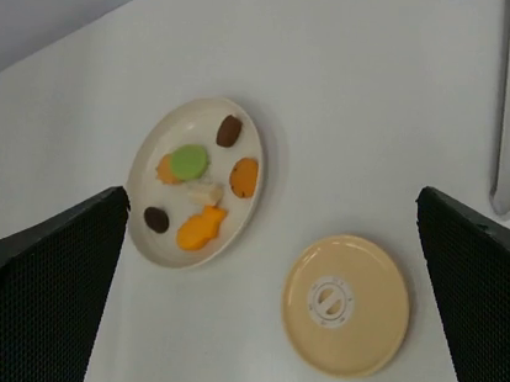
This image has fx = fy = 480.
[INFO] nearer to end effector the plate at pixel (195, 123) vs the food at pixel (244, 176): food
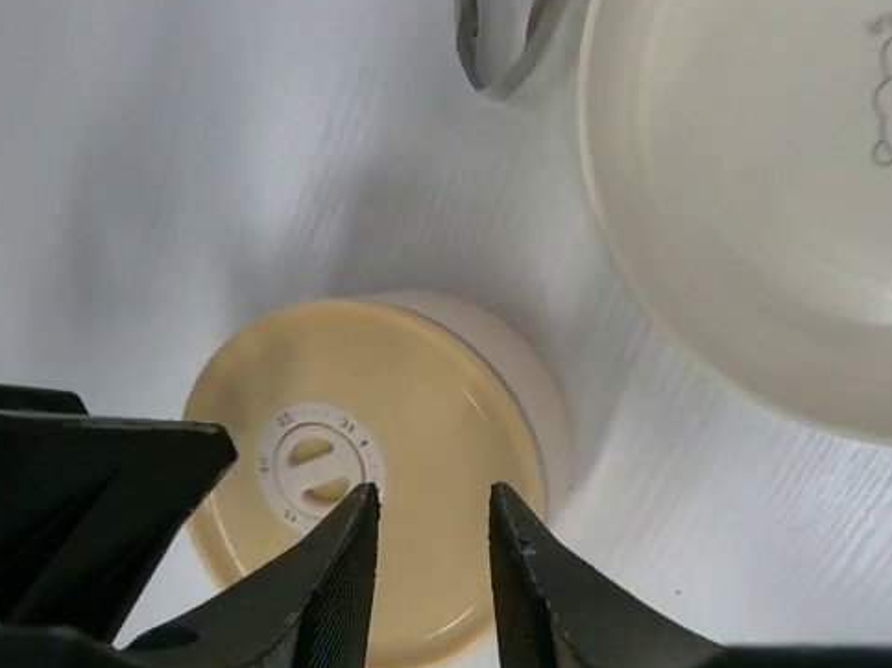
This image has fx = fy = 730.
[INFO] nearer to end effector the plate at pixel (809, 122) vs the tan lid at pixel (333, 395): tan lid
